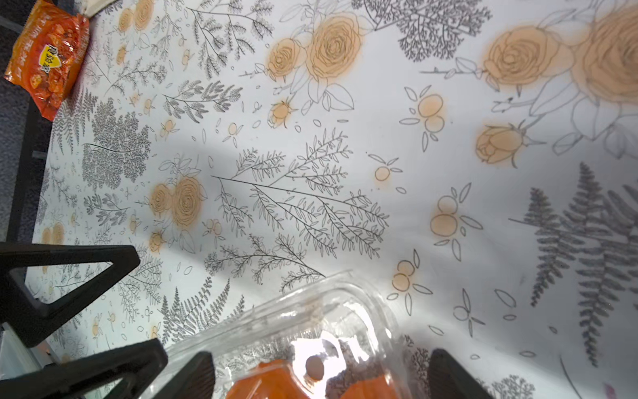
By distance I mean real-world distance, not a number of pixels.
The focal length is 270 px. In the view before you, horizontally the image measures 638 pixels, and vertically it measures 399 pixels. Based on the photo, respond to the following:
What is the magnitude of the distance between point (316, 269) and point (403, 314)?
0.057 m

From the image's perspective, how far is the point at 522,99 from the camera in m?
0.132

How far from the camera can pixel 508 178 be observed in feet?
0.430

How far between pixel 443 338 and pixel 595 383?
5.7cm

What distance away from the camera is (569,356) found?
114 millimetres

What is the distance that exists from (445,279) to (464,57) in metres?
0.108

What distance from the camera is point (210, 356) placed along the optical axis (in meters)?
0.092

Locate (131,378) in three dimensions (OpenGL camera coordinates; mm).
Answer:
(-77, -68, -108)

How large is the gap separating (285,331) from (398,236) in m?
0.098

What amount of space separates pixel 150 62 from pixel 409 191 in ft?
0.982

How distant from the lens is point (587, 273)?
11.4 cm

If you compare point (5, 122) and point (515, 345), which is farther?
point (5, 122)

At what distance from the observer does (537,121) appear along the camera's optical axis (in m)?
0.128

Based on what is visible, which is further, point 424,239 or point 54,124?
point 54,124

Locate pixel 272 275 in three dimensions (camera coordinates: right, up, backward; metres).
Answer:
(-0.033, -0.051, -0.191)

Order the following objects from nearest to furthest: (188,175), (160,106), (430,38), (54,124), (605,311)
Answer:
(605,311)
(430,38)
(188,175)
(160,106)
(54,124)

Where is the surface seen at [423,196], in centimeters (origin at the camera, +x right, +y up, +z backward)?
(5.7, 0.1, -14.9)

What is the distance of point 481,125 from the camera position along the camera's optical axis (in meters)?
0.139

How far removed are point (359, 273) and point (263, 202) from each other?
0.086 meters

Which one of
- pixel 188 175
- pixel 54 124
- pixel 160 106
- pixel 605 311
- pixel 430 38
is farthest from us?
pixel 54 124

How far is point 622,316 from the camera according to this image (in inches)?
4.24

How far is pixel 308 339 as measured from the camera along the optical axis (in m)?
0.173

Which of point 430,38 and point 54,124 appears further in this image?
point 54,124
